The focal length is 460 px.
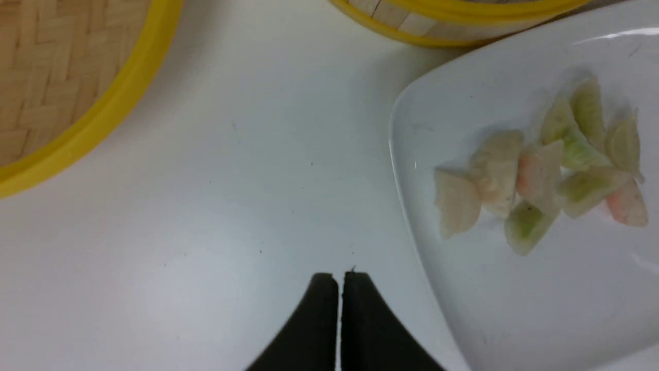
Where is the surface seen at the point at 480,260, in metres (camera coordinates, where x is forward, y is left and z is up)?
(0.328, -0.104, -0.049)

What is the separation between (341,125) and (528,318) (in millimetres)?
192

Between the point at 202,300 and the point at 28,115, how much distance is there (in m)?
0.153

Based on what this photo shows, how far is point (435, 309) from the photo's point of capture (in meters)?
0.331

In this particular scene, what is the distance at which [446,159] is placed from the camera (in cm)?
32.0

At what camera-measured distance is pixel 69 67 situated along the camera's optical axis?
258 millimetres

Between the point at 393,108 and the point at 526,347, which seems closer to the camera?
the point at 393,108

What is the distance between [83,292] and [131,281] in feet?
0.104

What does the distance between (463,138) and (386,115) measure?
5.5 centimetres

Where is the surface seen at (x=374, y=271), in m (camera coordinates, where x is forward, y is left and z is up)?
(0.326, -0.030, -0.057)

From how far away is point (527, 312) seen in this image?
1.096 ft

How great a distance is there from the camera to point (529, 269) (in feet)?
1.089

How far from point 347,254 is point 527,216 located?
125mm

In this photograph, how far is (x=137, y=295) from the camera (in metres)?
0.315

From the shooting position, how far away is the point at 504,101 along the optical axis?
32.0 cm

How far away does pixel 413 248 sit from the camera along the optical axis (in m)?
0.326

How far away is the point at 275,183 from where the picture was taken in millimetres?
318

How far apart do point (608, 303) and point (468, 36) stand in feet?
0.717

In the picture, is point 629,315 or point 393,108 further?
point 629,315

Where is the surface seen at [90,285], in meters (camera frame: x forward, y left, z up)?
(0.312, 0.161, -0.063)
